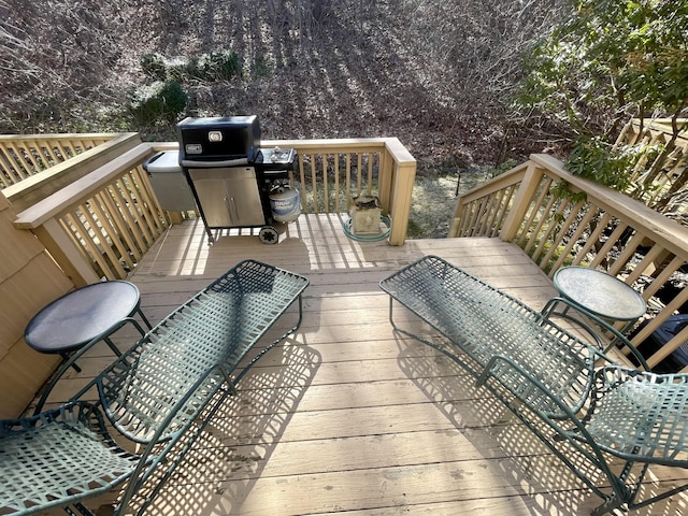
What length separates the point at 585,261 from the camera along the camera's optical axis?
331 centimetres

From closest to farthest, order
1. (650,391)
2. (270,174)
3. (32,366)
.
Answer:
(650,391) < (32,366) < (270,174)

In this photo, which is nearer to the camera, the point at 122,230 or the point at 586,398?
the point at 586,398

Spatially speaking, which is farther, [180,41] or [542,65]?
[180,41]

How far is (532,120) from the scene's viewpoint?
5812 millimetres

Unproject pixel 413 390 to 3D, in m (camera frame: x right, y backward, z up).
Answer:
(0.39, -1.69, -0.75)

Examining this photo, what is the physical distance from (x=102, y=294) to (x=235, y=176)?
1184 millimetres

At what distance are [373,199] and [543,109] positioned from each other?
2090mm

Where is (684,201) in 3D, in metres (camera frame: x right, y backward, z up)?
(3.01, -2.66, 0.50)

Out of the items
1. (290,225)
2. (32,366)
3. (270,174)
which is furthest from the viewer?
(290,225)

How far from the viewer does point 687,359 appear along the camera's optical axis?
71.5 inches

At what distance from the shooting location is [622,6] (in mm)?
2016

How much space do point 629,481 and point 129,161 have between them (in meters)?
3.65

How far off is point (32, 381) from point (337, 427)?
1684 millimetres

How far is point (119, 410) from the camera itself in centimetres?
131

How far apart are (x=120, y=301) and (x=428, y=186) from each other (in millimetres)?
4989

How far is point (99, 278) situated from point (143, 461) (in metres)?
1.63

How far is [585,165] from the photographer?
2041 mm

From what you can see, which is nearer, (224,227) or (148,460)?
(148,460)

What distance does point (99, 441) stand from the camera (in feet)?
3.87

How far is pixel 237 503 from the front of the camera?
130cm

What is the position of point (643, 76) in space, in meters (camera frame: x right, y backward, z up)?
(1.91, -1.91, 1.15)

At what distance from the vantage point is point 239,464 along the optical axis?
1.41 m
